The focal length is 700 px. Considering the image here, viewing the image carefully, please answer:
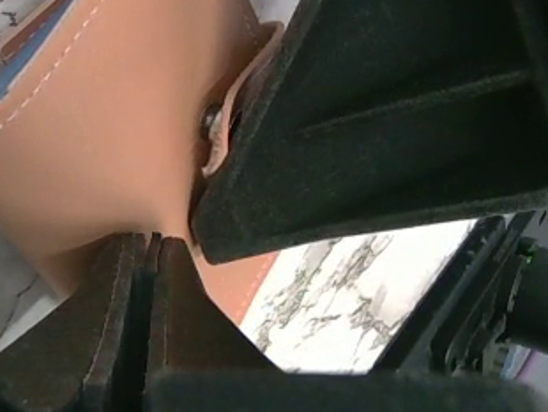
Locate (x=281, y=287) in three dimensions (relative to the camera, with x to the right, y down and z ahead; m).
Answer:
(0.002, 0.027, 0.234)

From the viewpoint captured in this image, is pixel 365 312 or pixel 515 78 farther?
pixel 365 312

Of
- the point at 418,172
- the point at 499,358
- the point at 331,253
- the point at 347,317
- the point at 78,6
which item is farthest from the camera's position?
the point at 499,358

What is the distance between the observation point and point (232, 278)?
184mm

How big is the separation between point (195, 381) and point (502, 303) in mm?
422

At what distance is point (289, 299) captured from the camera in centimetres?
24.1

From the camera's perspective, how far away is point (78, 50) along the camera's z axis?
117mm

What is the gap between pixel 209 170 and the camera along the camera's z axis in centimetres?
15.9

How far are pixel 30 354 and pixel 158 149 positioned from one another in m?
0.069

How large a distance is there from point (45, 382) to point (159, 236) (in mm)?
71

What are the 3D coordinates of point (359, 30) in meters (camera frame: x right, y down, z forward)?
(0.016, -0.033, 0.133)

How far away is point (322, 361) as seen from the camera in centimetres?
27.5

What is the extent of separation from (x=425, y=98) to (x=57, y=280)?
3.13 inches

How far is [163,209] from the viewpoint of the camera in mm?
150

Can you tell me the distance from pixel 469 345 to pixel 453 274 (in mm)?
48

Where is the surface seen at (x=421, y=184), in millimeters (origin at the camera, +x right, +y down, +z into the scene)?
(29, -4, 143)

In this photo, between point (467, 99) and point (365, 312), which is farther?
point (365, 312)

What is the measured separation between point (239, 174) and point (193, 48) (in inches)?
1.12

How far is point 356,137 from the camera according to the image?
14.2cm

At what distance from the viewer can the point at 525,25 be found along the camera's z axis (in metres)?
0.116

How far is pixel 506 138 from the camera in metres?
0.138

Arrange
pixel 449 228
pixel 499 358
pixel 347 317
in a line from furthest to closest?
pixel 499 358, pixel 449 228, pixel 347 317

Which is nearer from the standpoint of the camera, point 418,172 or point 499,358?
point 418,172
